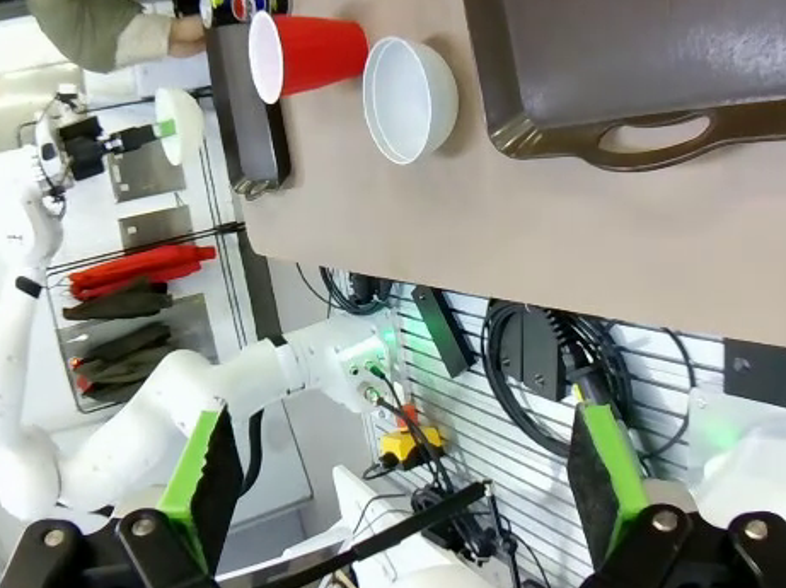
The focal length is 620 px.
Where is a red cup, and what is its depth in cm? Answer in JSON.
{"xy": [302, 55], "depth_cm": 59.9}
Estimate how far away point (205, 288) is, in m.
4.20
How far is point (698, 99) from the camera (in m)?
0.33
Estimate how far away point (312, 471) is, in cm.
441.4
